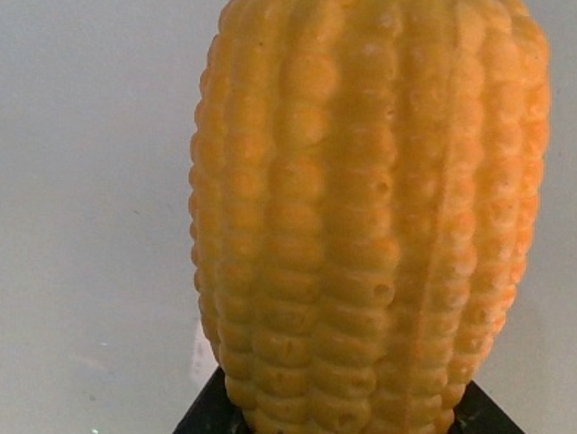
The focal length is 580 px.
1. Where in the image do you see the corn, and how far from the camera (in mm)?
(368, 237), 65 millimetres
2. What's the camera depth reading for point (124, 317)?
about 184 millimetres
